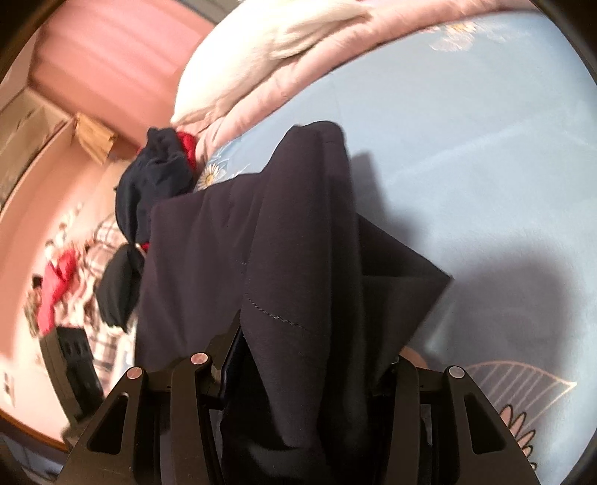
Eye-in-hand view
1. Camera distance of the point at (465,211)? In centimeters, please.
12.5 cm.
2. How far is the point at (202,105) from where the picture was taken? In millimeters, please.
437 mm.
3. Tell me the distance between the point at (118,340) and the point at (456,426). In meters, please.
0.838 m.
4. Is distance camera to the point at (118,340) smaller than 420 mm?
No.
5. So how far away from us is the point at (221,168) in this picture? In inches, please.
18.5 in.
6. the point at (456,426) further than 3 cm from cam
Yes.
